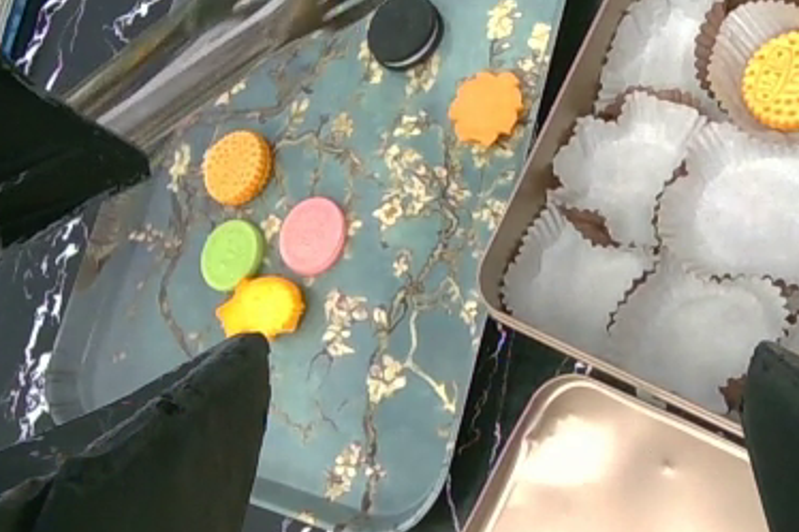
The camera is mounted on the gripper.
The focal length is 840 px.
[request] Should someone behind the camera, looking the same way, grab the round yellow-orange cookie seen at (x=793, y=84) with their left or right hand if they want to reach across their body?
A) left
B) right
[reply] A) left
[request] Taking image rows numbered from the top, is the row of the white pleated paper cup seen at (x=691, y=330) minus the row of the round yellow-orange cookie seen at (x=793, y=84) positive or negative?
A) positive
B) negative
[reply] A) positive
[request] Going to the white pleated paper cup seen at (x=691, y=330) and then back again, does the gripper move rightward first, in the camera's view?
A) yes
B) no
[reply] A) yes
[request] To push the white pleated paper cup seen at (x=691, y=330) aside, should the gripper travel along the right or left part of the frame?
A) right
B) left
[reply] A) right
[request] If the round yellow-orange cookie seen at (x=793, y=84) were pushed farther away from the gripper in the camera view, which side of the gripper would it end up on, right or left?
A) right
B) left
[reply] A) right
